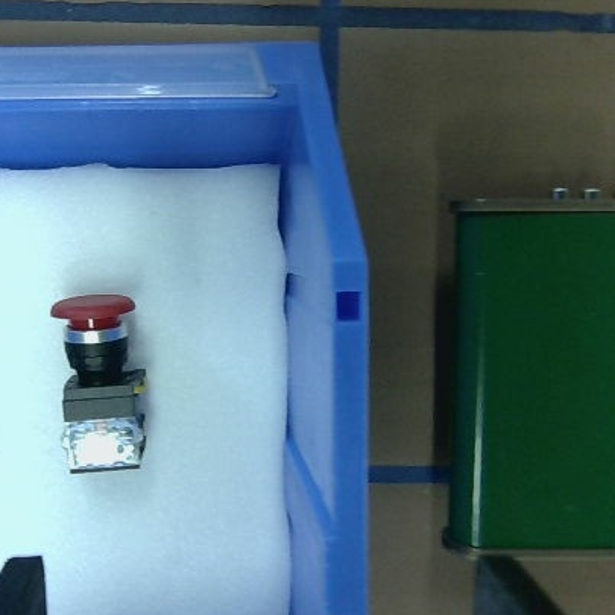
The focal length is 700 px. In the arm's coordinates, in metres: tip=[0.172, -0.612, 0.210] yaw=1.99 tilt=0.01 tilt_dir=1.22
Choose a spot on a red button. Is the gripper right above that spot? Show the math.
Red button: pixel (91, 313)
Spot straight below the gripper: (235, 392)
Gap right in the picture: about -0.065 m
Gap up in the picture: about 0.042 m
Picture right, in the arm's axes = (cos(yaw), sin(yaw)) = (cos(1.99), sin(1.99)) = (-0.407, 0.913)
Picture up, in the arm's axes = (-sin(yaw), cos(yaw)) = (-0.913, -0.407)
Move = gap right * picture right + gap up * picture up = -0.065 * (-0.407, 0.913) + 0.042 * (-0.913, -0.407) = (-0.012, -0.076) m
New position = tip + move = (0.172, -0.612) + (-0.012, -0.076) = (0.160, -0.688) m
Length of the move = sqrt((-0.012)^2 + (-0.076)^2) = 0.077 m
Lined up (within 0.02 m)? 0.077 >= 0.02, so no
